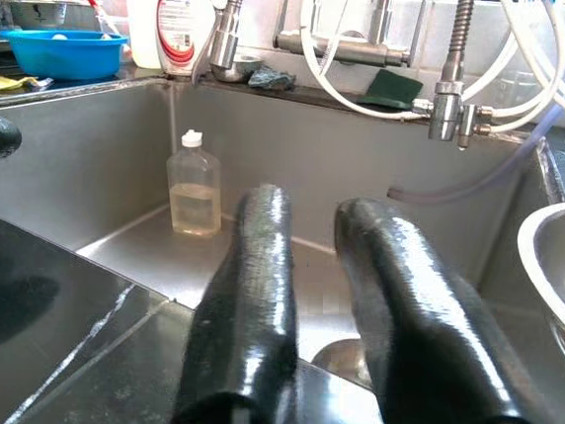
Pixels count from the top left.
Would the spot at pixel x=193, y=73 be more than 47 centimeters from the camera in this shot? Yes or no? yes
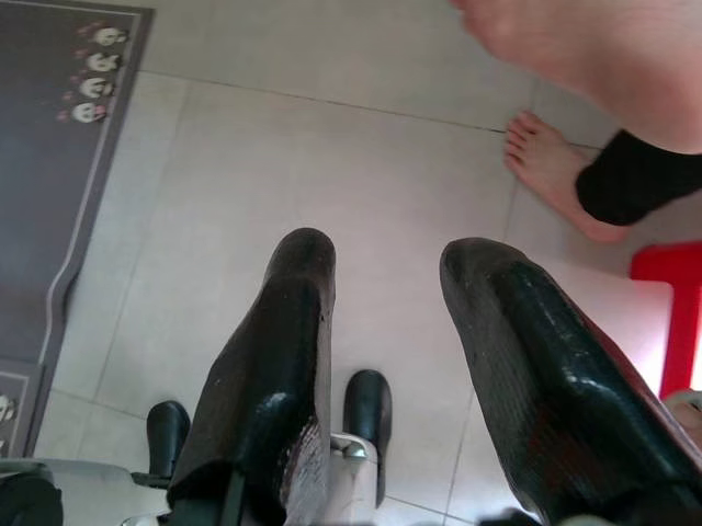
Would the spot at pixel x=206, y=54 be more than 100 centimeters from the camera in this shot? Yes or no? no
